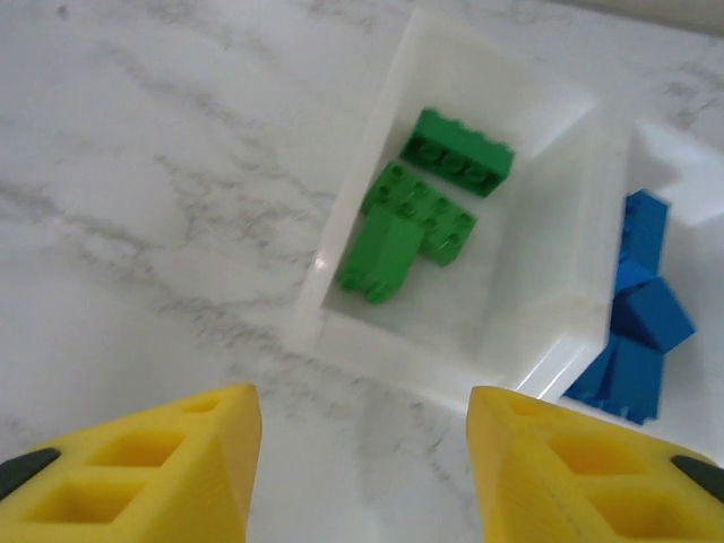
Were this image turned on its side clockwise, would the blue lego at (x=647, y=313) be shown above or below the green square plastic brick at (x=378, y=263)? below
From the camera's view, which side of the blue lego at (x=647, y=313) should I push, left or right, to slide it toward the green lego at (x=444, y=147)? right
